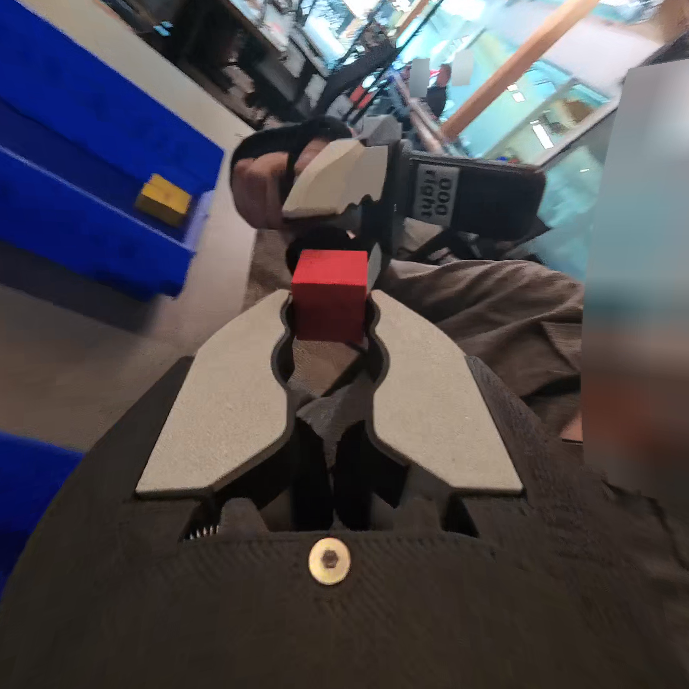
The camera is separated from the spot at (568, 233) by 390 cm.
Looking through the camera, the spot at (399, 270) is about 47 cm away.
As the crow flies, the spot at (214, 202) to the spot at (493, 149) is 503 cm.
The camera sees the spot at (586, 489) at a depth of 7 cm.
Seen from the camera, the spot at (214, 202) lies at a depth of 53 cm.
